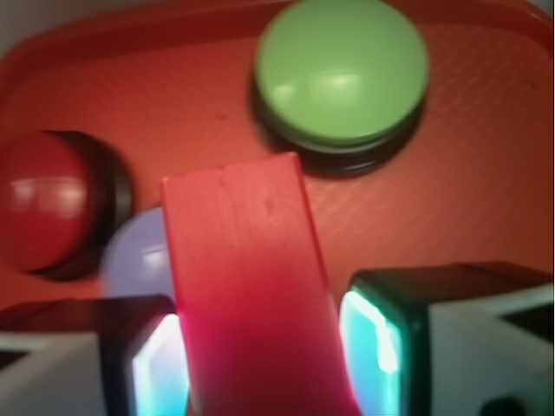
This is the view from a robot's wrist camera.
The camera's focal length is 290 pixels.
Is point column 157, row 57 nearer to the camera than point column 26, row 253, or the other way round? point column 26, row 253
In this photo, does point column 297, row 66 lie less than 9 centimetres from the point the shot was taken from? No
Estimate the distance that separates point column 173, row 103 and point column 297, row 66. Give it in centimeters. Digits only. 8.2
